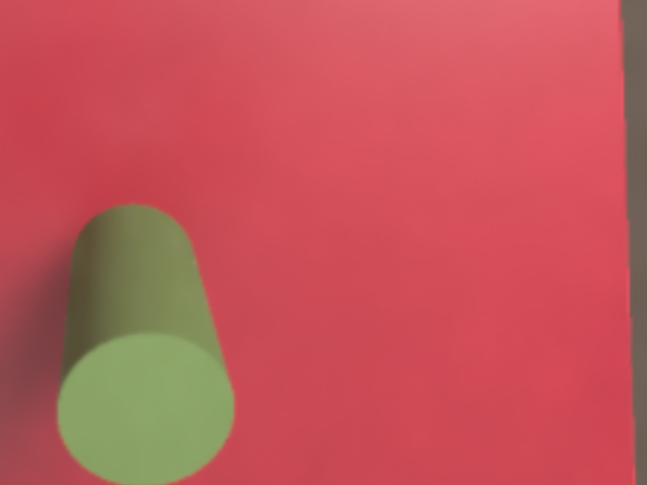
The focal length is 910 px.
Would you say the cylinder at [140, 353] lies more than 28 cm from where the camera is?
[1] Yes [2] No
[2]
depth from camera for the spot at [463, 258]
[1] 14.5 cm [2] 25.0 cm [3] 4.9 cm [4] 8.4 cm
[2]
Is the spot at [642, 261] nearer the camera than the spot at [420, 327], or is it the reverse?
[1] the spot at [642, 261] [2] the spot at [420, 327]
[2]
